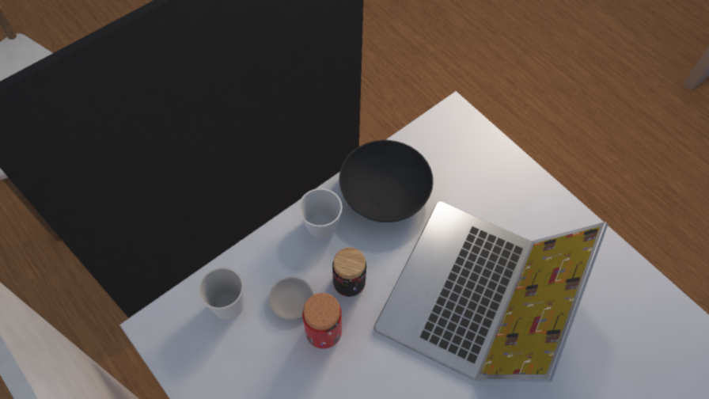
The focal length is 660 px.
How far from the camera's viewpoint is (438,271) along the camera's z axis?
4.315 feet

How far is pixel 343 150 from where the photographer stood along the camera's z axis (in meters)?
2.189

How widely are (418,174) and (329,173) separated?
862 mm

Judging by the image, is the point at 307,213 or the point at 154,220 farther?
the point at 154,220

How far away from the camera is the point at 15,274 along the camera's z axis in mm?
2315

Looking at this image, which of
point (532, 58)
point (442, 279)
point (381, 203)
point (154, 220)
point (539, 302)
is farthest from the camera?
point (532, 58)

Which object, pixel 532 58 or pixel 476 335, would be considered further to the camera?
pixel 532 58

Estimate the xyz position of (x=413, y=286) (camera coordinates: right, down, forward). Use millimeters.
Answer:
(115, 169, 1300)

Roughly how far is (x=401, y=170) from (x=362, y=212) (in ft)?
0.454

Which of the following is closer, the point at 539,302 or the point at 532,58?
the point at 539,302

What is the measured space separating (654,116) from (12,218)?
2502 mm

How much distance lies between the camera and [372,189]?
4.642 ft

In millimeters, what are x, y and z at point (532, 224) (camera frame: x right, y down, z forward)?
(371, 52, 1383)

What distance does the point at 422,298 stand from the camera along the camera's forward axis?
128.7cm

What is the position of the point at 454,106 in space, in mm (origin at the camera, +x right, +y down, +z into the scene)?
(230, -214, 1530)

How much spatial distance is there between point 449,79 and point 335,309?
5.886 ft

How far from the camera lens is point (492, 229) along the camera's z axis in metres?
1.363

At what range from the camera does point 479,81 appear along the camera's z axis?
2755 mm

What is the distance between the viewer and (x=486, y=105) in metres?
2.696

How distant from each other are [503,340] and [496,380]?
0.268ft

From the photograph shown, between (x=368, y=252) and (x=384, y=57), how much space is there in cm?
163.2

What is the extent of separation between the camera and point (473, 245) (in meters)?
1.345

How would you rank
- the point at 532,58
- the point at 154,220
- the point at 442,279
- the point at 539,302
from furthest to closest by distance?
the point at 532,58, the point at 154,220, the point at 442,279, the point at 539,302
